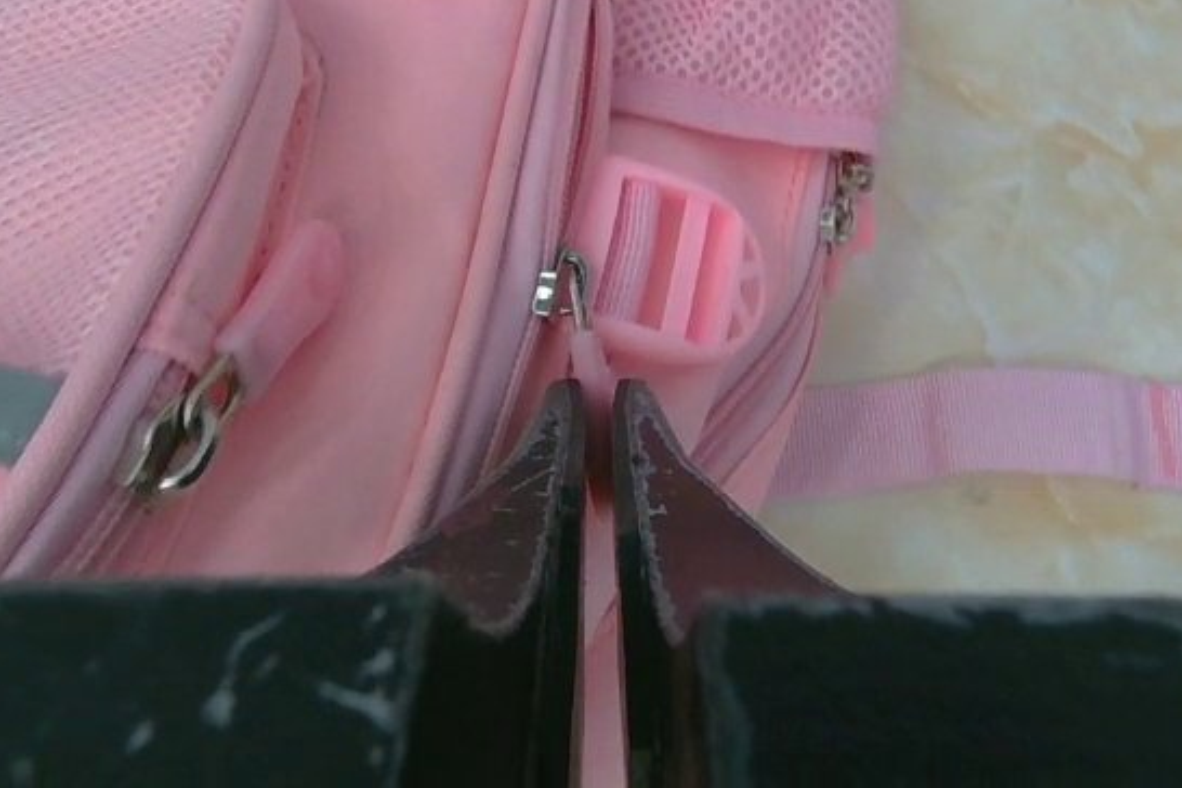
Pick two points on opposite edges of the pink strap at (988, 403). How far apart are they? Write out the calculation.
True size ≈ 2.5 cm
Endpoints: (988, 368), (990, 470)
Size in pixels = √((990 - 988)² + (470 - 368)²) = 102 px
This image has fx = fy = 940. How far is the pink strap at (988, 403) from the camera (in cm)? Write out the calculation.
Depth = focal length × true size / size in pixels = 940 × 2.5 / 102 = 23.0 cm
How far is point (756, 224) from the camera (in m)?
0.16
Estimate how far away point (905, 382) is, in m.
0.23
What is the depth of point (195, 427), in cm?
11.2
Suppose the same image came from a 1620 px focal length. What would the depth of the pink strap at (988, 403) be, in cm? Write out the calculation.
Depth = focal length × true size / size in pixels = 1620 × 2.5 / 102 = 39.7 cm
